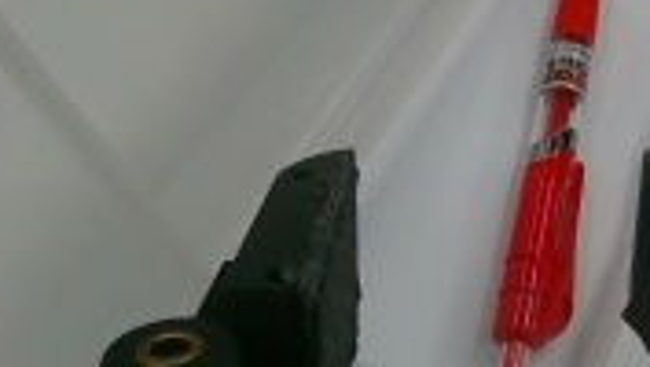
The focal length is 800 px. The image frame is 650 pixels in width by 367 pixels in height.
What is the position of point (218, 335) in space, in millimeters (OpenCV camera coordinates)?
(-9, 13, 73)

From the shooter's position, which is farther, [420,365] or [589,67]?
[589,67]

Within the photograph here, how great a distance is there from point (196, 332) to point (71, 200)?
0.069 meters

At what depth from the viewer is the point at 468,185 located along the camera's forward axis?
7.67 inches

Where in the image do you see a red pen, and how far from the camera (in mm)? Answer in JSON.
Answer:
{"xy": [552, 170], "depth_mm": 183}

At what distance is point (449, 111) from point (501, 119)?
0.045 feet

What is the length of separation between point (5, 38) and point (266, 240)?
6.1 cm

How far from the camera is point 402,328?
6.92 inches

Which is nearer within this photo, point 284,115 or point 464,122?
point 284,115

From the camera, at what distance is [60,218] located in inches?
5.30

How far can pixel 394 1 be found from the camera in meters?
0.214

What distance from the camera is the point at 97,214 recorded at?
0.462ft

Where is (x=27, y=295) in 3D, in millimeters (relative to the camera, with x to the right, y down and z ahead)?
(-46, 17, 132)

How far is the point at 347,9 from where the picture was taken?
195 millimetres

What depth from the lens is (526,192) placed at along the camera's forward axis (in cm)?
18.3

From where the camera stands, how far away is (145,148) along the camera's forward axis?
14.8 cm

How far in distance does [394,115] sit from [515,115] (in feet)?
0.105
